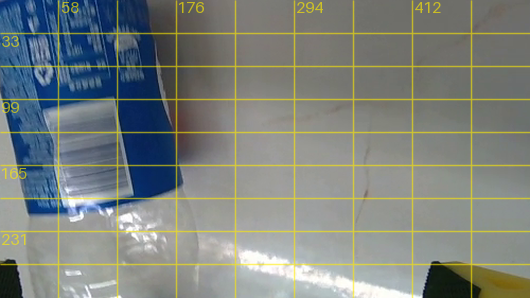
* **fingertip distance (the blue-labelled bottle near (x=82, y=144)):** 6.9 cm
